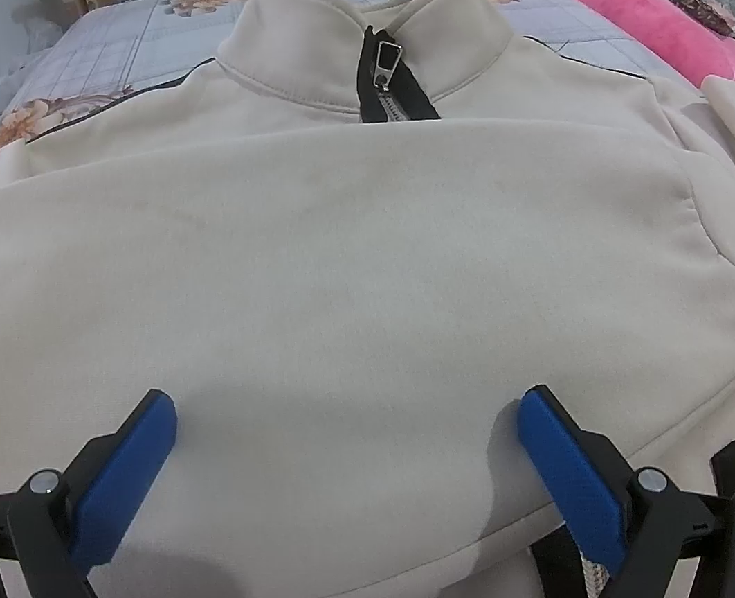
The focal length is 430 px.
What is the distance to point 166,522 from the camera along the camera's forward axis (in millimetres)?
85

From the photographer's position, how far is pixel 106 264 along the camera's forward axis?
0.409 ft

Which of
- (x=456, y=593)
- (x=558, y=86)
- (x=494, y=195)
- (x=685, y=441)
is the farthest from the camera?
(x=558, y=86)

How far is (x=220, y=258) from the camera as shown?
133 millimetres

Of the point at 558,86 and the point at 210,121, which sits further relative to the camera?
the point at 558,86

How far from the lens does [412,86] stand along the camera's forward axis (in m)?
0.20

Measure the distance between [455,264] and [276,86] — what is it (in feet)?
0.42

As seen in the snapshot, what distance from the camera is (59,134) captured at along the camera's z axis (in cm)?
16.3

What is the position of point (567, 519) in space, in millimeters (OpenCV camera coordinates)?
(43, 48, 76)

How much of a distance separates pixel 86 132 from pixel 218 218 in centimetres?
10.9

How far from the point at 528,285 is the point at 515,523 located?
74mm

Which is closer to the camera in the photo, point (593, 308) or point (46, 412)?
point (46, 412)

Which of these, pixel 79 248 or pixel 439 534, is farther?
pixel 79 248

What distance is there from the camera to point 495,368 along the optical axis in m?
0.12

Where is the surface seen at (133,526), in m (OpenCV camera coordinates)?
(-0.057, 0.058, 0.083)

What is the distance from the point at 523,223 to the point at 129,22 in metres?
0.39

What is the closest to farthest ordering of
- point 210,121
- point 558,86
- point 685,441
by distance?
point 685,441
point 210,121
point 558,86

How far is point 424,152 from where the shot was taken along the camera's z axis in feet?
0.53

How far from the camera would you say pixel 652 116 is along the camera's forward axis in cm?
21.4

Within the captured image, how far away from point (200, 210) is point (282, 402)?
75 mm

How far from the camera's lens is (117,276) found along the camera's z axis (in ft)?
0.40

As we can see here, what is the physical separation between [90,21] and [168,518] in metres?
0.47

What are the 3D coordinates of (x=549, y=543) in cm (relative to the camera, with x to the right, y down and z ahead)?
(5.0, 6.7, 9.5)
